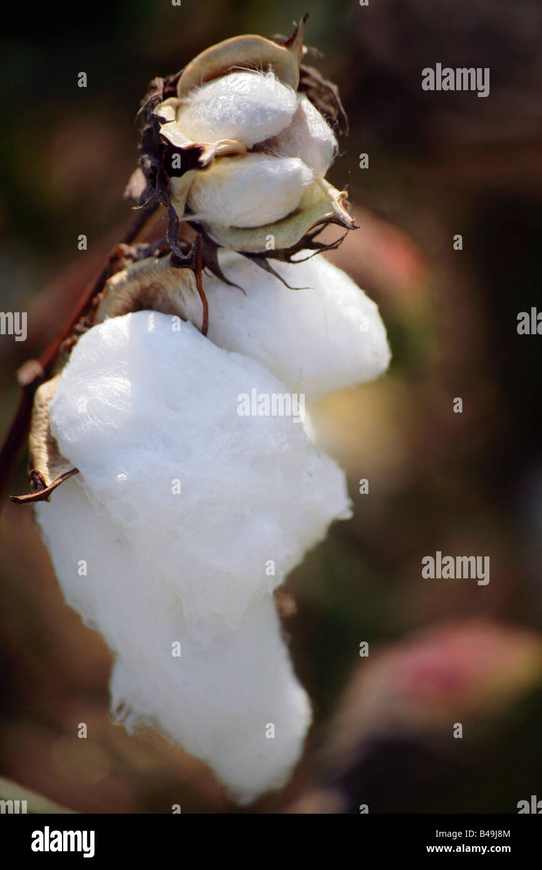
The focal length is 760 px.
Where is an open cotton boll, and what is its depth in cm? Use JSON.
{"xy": [206, 664], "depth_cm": 14.9}
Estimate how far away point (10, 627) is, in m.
0.20
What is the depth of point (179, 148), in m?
0.12
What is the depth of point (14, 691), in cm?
19.8
